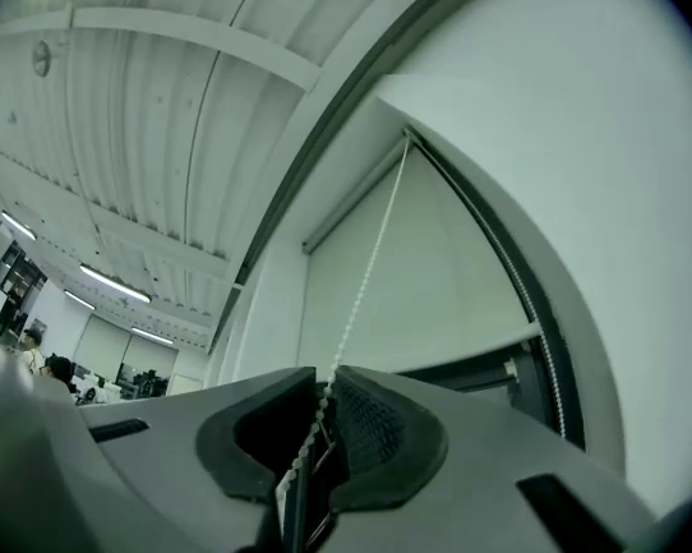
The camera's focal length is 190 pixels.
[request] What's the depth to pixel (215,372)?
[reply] Roughly 241.4cm from the viewpoint.
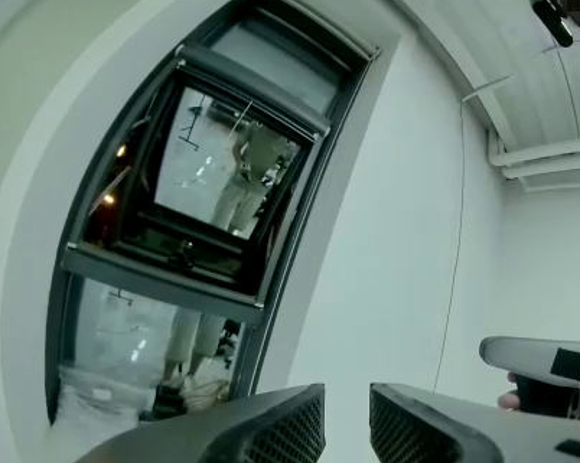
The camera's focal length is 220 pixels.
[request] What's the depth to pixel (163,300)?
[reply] Roughly 70.5cm from the viewpoint.
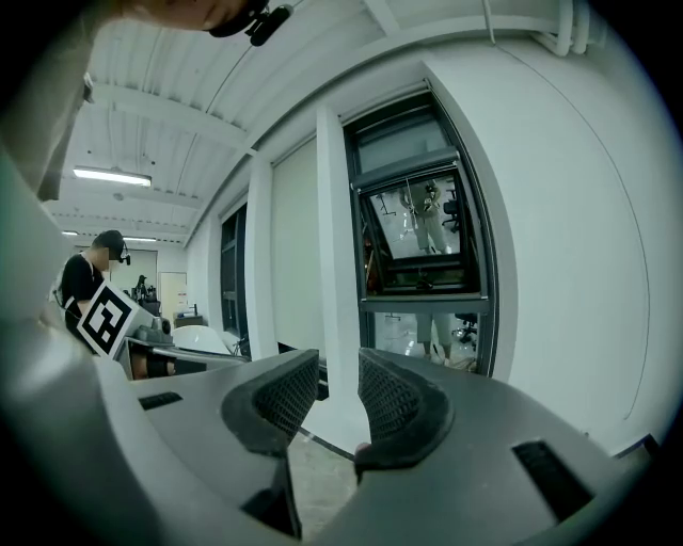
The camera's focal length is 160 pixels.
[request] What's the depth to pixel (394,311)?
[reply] Roughly 91.3cm from the viewpoint.
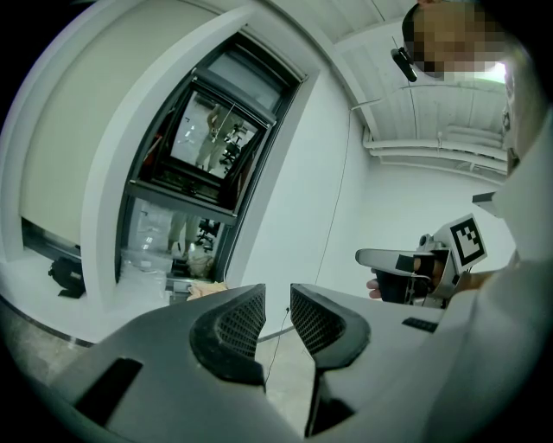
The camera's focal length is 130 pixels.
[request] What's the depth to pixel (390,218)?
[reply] Roughly 145.2cm from the viewpoint.
